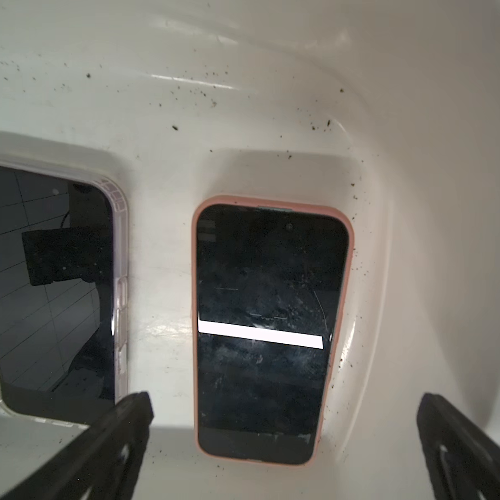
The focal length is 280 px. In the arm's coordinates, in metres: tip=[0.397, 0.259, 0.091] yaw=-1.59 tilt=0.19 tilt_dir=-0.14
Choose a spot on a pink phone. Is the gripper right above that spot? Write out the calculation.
Pink phone: pixel (268, 333)
Going straight down, the gripper lands at: (285, 325)
Gap right in the picture ≈ -0.009 m
Gap up in the picture ≈ -0.004 m
Picture right, in the arm's axes = (cos(yaw), sin(yaw)) = (cos(-1.59), sin(-1.59)) = (-0.019, -1.000)
Picture up, in the arm's axes = (-sin(yaw), cos(yaw)) = (1.000, -0.019)
Move = gap right × picture right + gap up × picture up = -0.009 × (-0.019, -1.000) + (-0.004) × (1.000, -0.019) = (-0.004, 0.009) m
Goal = tip + move = (0.397, 0.259) + (-0.004, 0.009) = (0.393, 0.268) m
Distance to move = √((-0.004)² + 0.009²) = 0.010 m
Lined up (within 0.02 m)? 0.010 < 0.02, so yes
